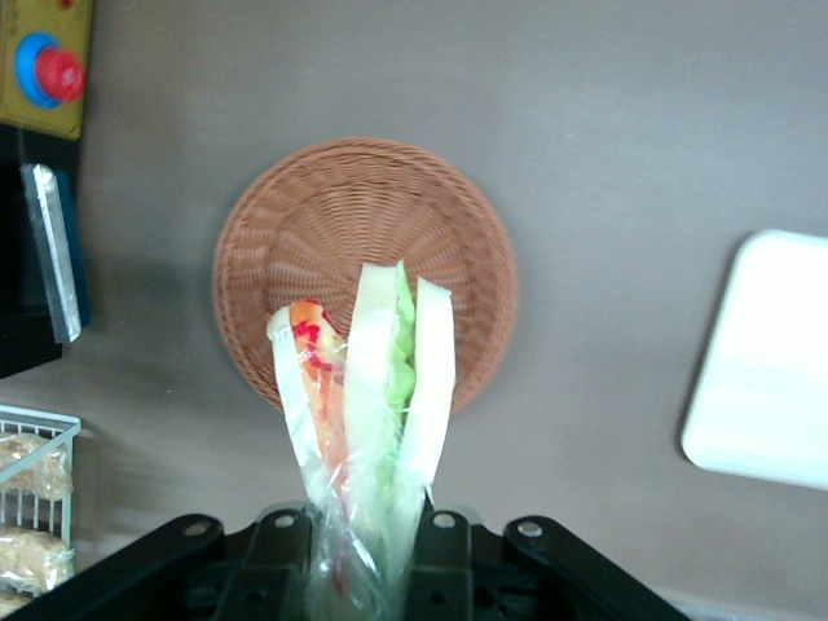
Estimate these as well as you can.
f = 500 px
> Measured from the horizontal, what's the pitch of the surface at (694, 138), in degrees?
0 deg.
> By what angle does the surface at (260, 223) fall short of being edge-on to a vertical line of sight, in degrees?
35 deg.
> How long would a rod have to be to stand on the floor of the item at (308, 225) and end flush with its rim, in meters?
0.046 m.
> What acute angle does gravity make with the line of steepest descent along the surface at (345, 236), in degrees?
89 deg.
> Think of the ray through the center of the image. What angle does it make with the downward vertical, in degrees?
12 deg.
